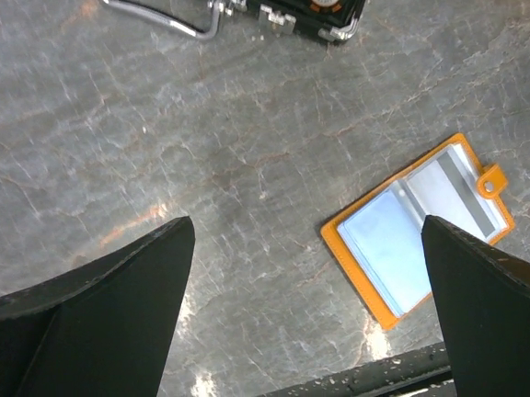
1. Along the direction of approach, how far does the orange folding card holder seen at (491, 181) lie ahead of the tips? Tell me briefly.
Looks like 135 mm.
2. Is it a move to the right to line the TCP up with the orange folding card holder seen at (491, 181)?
Yes
